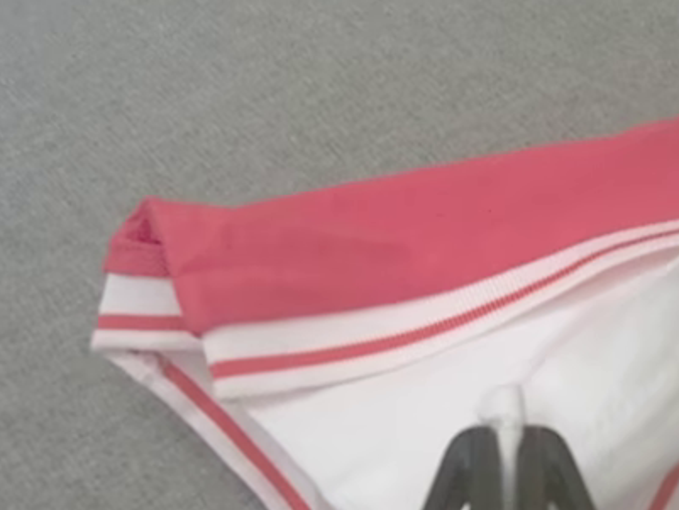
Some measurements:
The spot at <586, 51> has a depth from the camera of 292 millimetres.
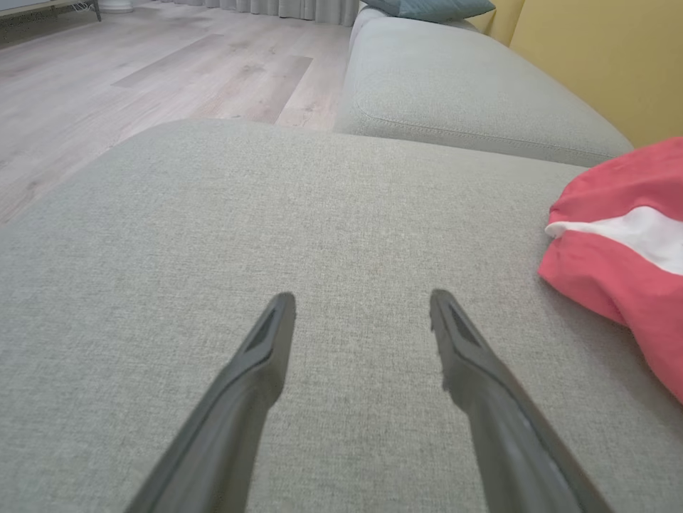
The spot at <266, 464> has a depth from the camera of 143 millimetres.
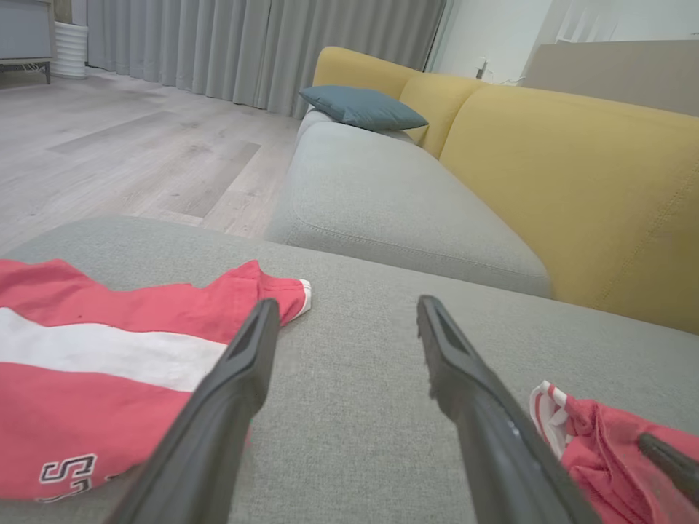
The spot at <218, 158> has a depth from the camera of 1856 millimetres.
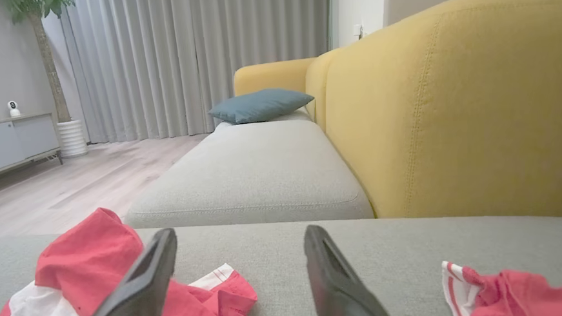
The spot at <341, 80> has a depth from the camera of 1175 millimetres.
